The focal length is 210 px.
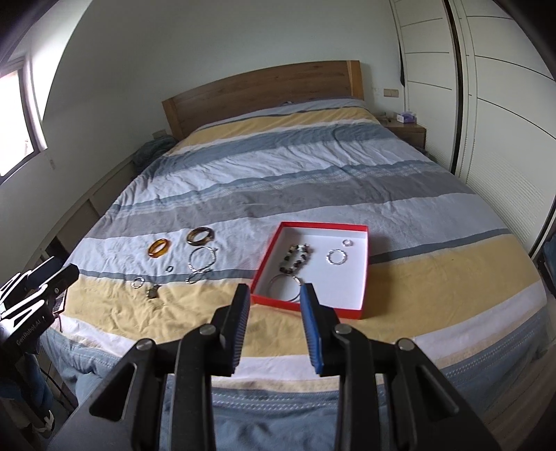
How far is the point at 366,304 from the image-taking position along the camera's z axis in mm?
342

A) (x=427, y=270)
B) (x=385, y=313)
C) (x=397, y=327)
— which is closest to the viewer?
(x=397, y=327)

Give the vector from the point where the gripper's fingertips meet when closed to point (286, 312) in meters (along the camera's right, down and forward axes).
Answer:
(0.019, 0.102, 0.231)

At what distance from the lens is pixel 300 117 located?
1366 mm

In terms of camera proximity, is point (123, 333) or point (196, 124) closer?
point (123, 333)

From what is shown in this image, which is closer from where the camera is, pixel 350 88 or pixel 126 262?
pixel 126 262

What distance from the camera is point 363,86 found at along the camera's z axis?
1509 millimetres

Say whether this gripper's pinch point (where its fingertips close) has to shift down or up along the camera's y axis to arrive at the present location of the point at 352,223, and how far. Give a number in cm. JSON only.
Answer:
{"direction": "up", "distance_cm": 6.2}

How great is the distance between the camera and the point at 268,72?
145.1 cm

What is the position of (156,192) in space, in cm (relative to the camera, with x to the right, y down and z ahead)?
(-58.9, -20.5, 93.3)

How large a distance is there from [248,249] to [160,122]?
2.034m

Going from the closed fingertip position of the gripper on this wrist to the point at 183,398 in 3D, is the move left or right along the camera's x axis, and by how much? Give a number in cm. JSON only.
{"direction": "left", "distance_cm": 2.8}

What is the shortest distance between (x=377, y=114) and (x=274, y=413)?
2.265m

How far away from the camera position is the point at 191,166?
112.6cm

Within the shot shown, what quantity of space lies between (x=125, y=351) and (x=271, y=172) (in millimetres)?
754

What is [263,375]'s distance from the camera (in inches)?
10.98

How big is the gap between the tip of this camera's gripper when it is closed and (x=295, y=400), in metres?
0.235

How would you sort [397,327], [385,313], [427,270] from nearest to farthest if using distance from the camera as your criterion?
[397,327]
[385,313]
[427,270]

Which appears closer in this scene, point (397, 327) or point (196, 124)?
point (397, 327)

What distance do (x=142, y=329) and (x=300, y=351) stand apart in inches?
13.44

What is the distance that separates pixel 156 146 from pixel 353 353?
7.310ft

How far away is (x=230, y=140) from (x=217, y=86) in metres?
0.731

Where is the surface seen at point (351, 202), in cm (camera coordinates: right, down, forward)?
(21.1, -8.7, 56.5)

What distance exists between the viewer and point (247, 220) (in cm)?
58.9

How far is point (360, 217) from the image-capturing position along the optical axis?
1.663 feet

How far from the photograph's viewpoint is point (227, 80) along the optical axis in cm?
149.4

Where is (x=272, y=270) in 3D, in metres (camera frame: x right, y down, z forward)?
(-0.005, 0.078, 0.450)
